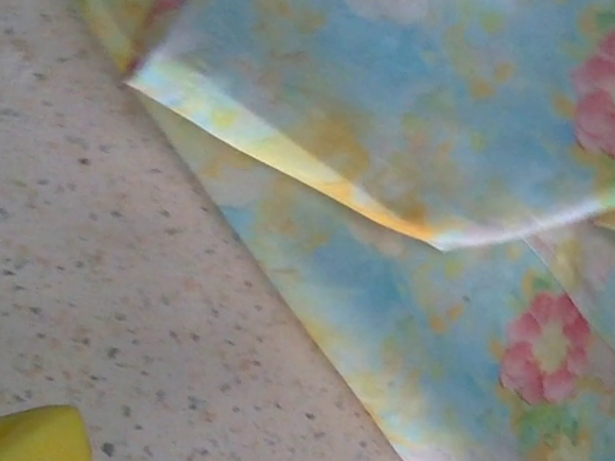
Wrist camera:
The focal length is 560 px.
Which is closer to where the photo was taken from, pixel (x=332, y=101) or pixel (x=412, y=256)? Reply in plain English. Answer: Pixel (x=332, y=101) is closer.
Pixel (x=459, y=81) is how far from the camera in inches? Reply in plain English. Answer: Looks like 7.0 inches.
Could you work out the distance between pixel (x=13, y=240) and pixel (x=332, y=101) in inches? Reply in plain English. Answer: Just about 3.9 inches.
